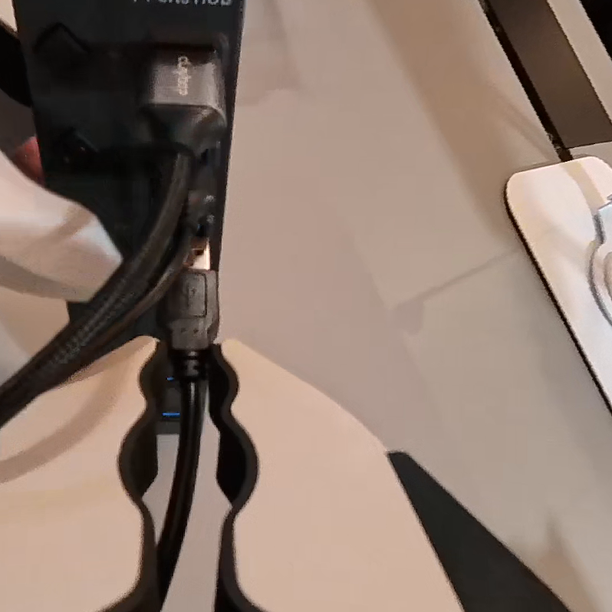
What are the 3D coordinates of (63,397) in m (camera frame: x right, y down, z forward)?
(-0.043, 0.016, 0.100)

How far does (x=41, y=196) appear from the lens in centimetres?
12.3

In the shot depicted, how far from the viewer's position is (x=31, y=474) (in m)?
0.08

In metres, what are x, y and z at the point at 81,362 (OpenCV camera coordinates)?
(-0.034, 0.009, 0.087)

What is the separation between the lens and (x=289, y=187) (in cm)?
35.7

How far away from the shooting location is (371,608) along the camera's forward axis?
7.1cm

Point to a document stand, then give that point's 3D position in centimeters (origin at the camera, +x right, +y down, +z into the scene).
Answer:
[611,307], at (20.7, 0.7, 49.4)

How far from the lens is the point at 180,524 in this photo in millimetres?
128

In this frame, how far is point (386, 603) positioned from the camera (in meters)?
0.07

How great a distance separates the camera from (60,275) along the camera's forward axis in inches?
4.99

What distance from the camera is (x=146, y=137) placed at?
0.388 feet

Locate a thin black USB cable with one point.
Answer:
[176,506]
